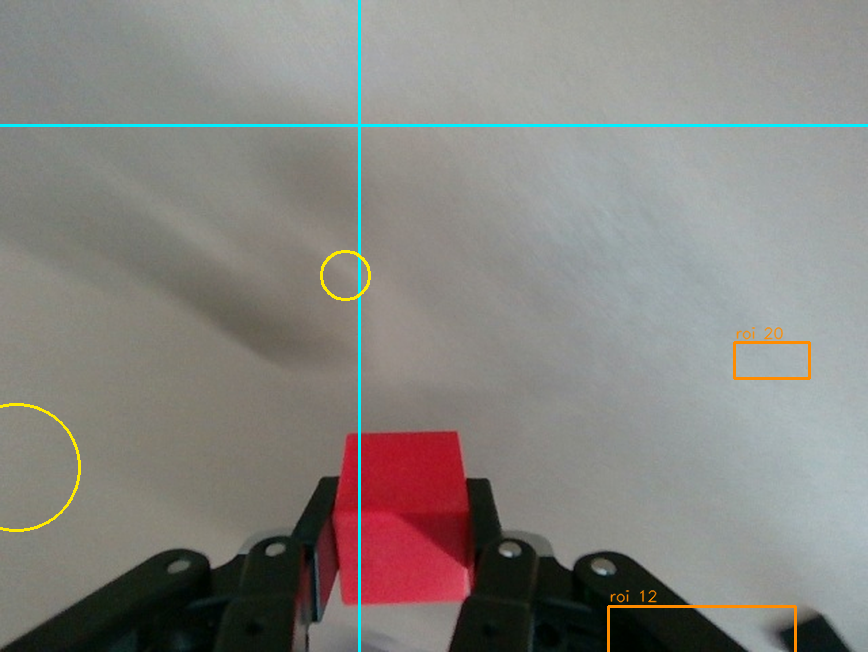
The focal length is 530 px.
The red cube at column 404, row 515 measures thirty-five millimetres across.
